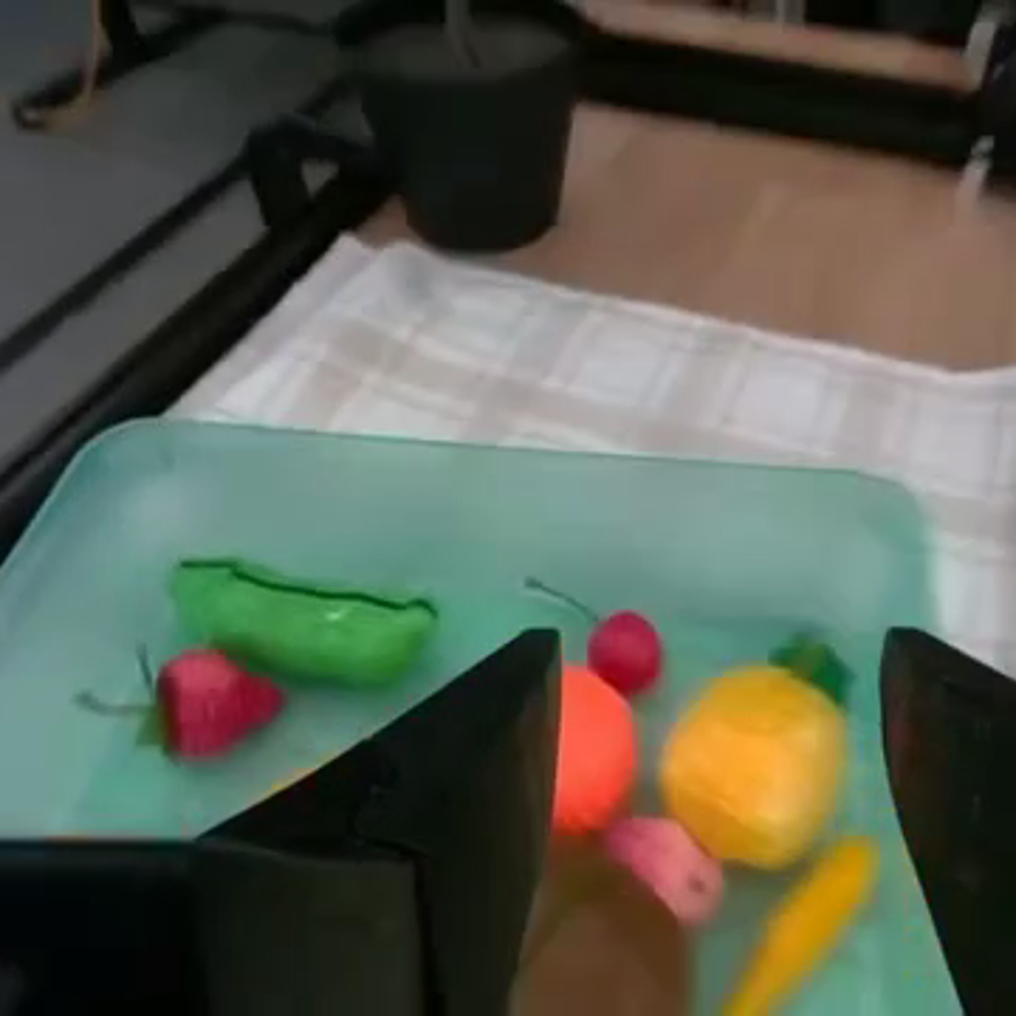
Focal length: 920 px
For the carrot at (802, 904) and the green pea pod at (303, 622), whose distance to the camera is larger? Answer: The green pea pod is further away.
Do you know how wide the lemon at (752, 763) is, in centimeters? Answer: About 4.6 cm across.
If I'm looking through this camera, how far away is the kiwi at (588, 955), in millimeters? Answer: About 204 mm.
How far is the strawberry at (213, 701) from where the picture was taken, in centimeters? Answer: 26.6 cm.
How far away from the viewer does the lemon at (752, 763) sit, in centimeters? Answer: About 23.8 cm from the camera.
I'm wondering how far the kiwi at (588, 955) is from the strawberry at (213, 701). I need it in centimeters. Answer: Best guess: 13.7 cm.
